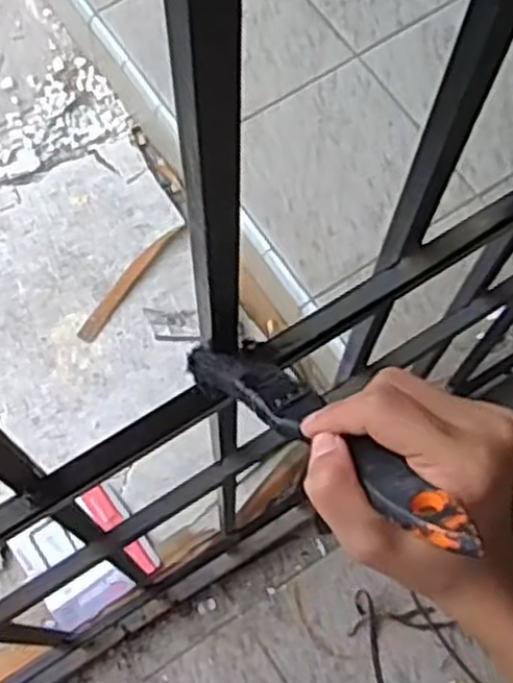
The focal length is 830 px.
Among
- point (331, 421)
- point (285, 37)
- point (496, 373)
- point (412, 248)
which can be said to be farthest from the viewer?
point (285, 37)

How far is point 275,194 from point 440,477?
945 millimetres

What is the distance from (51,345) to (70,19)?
1.918 ft

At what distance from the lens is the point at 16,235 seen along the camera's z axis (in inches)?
50.54

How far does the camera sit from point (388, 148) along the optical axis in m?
1.24

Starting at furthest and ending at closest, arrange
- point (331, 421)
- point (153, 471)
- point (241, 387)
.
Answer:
point (153, 471)
point (241, 387)
point (331, 421)

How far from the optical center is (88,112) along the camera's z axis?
137.4cm

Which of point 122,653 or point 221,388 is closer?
point 221,388

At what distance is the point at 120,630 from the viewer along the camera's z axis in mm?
1090

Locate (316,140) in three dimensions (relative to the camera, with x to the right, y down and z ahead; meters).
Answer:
(0.088, -0.296, 1.240)

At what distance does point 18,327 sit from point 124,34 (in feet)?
1.57

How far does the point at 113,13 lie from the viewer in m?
1.30

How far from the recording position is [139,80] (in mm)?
1277

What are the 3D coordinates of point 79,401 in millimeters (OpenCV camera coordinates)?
(-258, 89, 1196)

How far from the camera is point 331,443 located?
317 millimetres

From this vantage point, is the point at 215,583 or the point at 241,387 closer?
the point at 241,387

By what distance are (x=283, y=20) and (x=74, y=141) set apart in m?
0.38

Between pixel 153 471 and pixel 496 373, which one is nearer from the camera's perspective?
pixel 496 373

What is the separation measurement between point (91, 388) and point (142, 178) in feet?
1.15

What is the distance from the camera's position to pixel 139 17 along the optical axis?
1.29 metres

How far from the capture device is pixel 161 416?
40.5 centimetres

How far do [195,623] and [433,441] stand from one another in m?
0.91

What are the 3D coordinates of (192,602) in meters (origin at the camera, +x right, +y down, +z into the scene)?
(-0.089, 0.360, 1.123)
